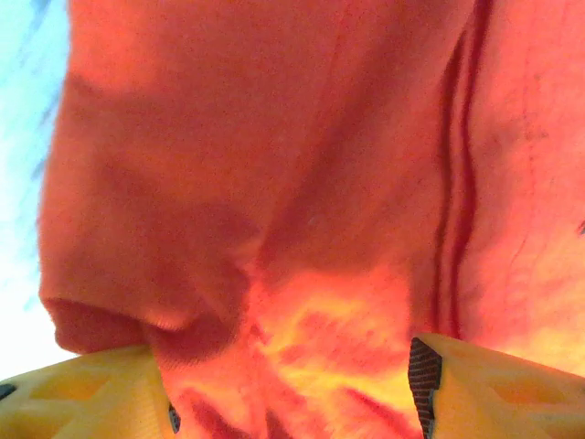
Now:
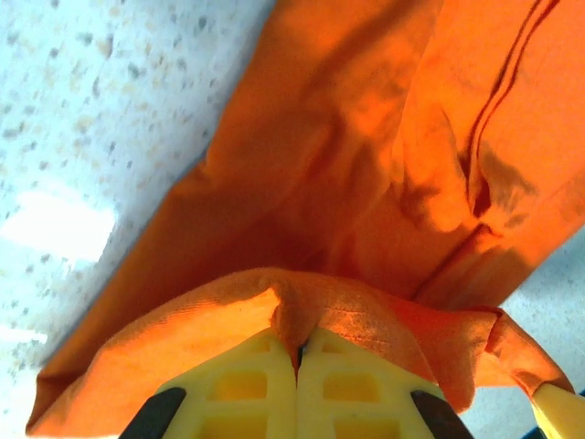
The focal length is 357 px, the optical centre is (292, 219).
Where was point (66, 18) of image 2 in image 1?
out of view
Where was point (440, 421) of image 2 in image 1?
on the gripper
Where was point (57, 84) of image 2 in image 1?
out of view
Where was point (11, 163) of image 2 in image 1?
out of view
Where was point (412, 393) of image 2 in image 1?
on the gripper
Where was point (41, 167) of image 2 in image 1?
out of view
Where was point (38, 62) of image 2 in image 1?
out of view
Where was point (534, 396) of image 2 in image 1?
out of view
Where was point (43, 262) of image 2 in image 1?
out of view
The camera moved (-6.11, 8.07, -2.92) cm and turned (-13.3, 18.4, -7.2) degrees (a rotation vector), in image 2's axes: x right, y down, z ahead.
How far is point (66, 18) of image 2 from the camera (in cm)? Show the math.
In image 1: out of view, so can't triangulate
Depth ≈ 9.7 cm
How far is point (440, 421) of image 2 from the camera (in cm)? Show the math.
In image 1: it moves with the camera, so can't triangulate
Depth ≈ 5.3 cm
